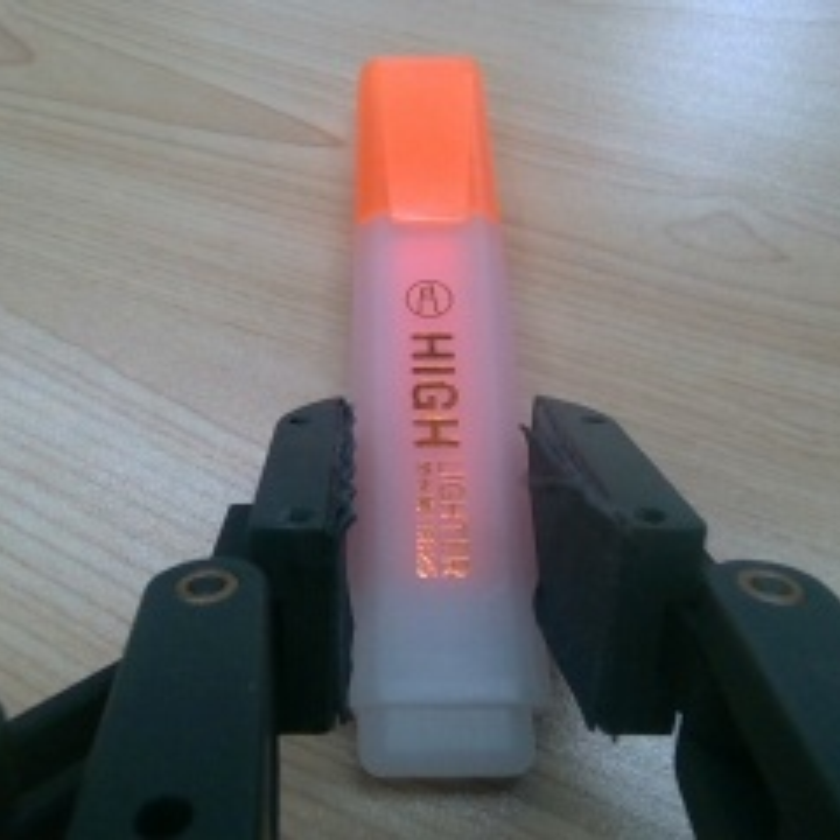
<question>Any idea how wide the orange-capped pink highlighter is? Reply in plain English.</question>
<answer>About 20mm.</answer>
